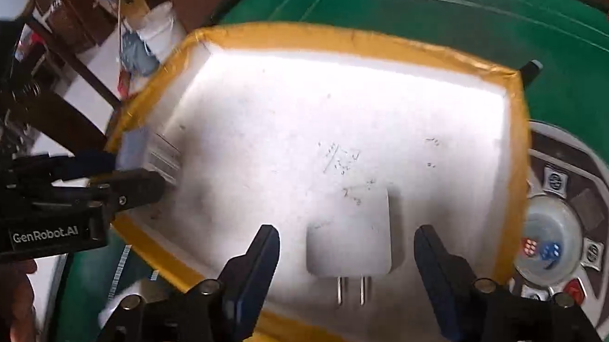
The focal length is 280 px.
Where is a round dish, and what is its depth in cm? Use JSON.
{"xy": [550, 237], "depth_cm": 14.9}
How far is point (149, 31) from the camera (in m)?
1.298
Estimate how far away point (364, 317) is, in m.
0.137
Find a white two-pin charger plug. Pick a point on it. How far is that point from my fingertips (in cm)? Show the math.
Where the fingertips would meet: at (349, 233), depth ≈ 12.9 cm
White two-pin charger plug: at (349, 237), depth ≈ 13.6 cm
Forward = object depth - fingertip depth = 13.6 - 12.9 = 0.7 cm
Right of the fingertips ≈ 0.0 cm
Down from the fingertips ≈ 0.4 cm
Straight-line distance = √(forward² + right² + down²) = √(0.7² + 0.0² + 0.4²) = 0.8 cm
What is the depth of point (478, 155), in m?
0.165
